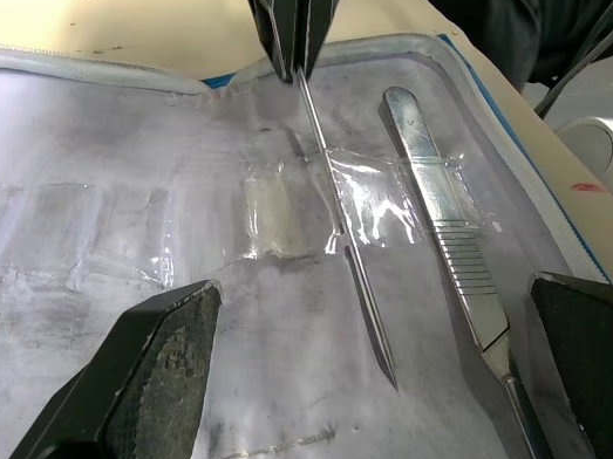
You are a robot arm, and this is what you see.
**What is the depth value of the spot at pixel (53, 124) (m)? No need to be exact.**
0.14 m, roughly.

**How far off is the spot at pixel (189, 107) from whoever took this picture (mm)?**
Approximately 153 mm.

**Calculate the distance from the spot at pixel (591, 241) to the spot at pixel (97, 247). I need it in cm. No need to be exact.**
Around 12 cm.

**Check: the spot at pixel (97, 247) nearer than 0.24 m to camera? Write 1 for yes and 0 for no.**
1

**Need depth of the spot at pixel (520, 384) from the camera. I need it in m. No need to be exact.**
0.09 m, roughly.

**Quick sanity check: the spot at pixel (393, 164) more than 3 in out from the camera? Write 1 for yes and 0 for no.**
1

